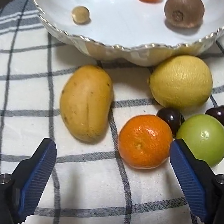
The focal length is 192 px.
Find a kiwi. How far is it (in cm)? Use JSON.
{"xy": [184, 10], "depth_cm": 22.1}
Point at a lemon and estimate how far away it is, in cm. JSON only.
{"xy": [180, 81], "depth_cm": 15.8}
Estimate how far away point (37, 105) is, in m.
0.201
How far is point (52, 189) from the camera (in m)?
0.149
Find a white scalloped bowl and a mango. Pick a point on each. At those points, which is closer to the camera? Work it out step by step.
White scalloped bowl: at (114, 26), depth ≈ 26.5 cm
Mango: at (86, 106), depth ≈ 16.6 cm
Depths: 16.6 < 26.5
Closer: mango
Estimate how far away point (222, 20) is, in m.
0.205
